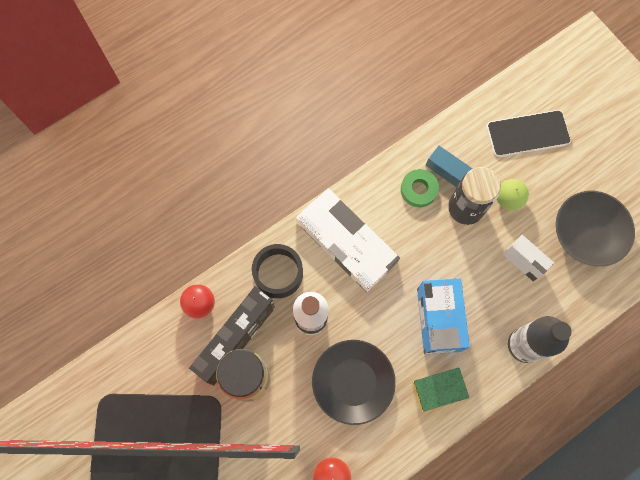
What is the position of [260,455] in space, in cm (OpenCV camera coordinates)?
(-7.3, 26.4, 84.5)

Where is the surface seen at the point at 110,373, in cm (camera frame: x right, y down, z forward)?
(-37.9, 24.1, 124.7)

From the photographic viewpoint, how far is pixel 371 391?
1.24m

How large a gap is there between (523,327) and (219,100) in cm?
126.9

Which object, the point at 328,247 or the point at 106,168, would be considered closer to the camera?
the point at 328,247

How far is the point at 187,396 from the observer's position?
1.23 m

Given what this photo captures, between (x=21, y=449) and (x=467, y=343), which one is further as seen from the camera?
(x=467, y=343)

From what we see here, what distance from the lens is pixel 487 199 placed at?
1.19 meters

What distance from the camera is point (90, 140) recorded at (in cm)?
207.5

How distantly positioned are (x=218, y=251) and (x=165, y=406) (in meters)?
0.81

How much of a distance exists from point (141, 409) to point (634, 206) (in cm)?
100.1

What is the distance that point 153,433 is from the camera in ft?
3.97

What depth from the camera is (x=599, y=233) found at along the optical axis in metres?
1.32

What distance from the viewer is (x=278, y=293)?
1.24 meters

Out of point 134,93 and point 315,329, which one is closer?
point 315,329

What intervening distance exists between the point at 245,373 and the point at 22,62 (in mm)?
1157

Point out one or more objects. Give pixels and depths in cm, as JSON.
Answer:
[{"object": "plate", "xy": [353, 382], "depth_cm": 124.1}]

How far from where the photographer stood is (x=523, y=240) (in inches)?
49.21
